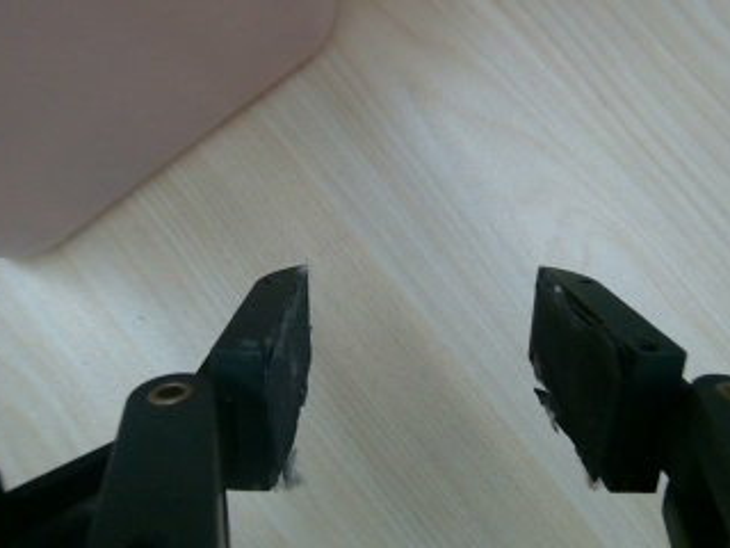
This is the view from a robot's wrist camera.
Prompt: Report the point-to-point distance between point (33, 44) and point (252, 119). Use cm. Round it.
Response: Straight line: 8 cm.

Prompt: Report the point-to-point distance between point (649, 167) and point (402, 154). Use cm. Round it.
Response: Straight line: 10 cm.

Prompt: Report the point-to-point distance between point (430, 364) and point (286, 30). Use cm. Round it.
Response: Straight line: 12 cm.

Prompt: Where along the depth axis is point (220, 42), counting from the camera, in cm? Round it.
Response: 14 cm.

Prompt: Determine whether point (33, 44) is positioned farther from the camera than point (649, 167).
Response: No.

Prompt: what is distance of point (402, 154) to the camera
Use cm. Round it.
Response: Estimated at 18 cm.

Prompt: Need to know the nearer one: point (252, 119) or point (286, 30).
Response: I'd say point (286, 30).

